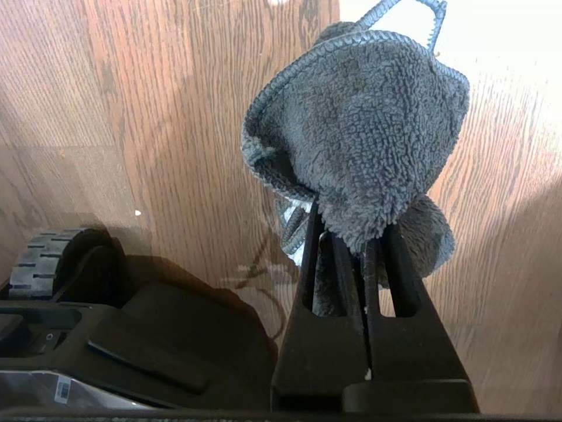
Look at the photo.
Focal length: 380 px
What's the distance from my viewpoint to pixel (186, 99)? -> 17.5in
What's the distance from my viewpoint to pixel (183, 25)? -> 16.0in
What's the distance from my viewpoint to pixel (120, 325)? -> 14.9in
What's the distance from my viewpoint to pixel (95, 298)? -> 19.6in
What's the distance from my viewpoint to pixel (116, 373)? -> 13.4in
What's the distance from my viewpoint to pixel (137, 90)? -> 17.5in
